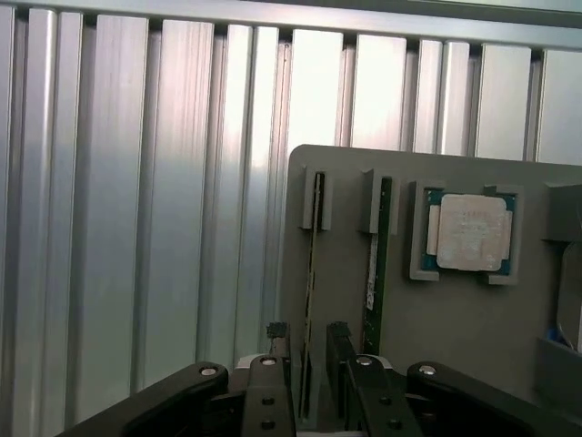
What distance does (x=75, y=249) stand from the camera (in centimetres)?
21.9

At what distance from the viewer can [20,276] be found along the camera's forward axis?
218mm

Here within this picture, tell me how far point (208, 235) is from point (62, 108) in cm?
11.8

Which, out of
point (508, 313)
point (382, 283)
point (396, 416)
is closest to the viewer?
point (396, 416)

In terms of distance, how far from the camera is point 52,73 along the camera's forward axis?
0.711 ft

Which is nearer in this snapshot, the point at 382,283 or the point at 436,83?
the point at 382,283

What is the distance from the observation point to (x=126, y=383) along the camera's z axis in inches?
8.70

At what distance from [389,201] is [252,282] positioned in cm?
9.5

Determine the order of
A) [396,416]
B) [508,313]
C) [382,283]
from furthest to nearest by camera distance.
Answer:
[508,313] → [382,283] → [396,416]

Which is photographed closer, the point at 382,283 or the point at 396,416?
the point at 396,416

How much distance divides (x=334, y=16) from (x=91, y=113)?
0.160m

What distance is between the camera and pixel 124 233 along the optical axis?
0.718ft

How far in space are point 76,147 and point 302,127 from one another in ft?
0.457

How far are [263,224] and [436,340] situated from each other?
127mm

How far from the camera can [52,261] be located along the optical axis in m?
0.218

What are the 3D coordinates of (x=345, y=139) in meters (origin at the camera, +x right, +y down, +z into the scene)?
(0.034, -0.052, 0.223)

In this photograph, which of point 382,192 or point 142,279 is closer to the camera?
point 382,192

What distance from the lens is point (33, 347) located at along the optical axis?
0.219m

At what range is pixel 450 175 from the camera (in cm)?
21.4

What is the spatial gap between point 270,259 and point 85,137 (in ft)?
0.449

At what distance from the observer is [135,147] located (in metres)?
0.218

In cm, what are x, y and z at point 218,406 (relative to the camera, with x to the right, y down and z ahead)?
(-1.9, 4.8, 9.3)

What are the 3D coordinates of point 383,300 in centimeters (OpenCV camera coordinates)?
(5.0, 4.1, 19.0)
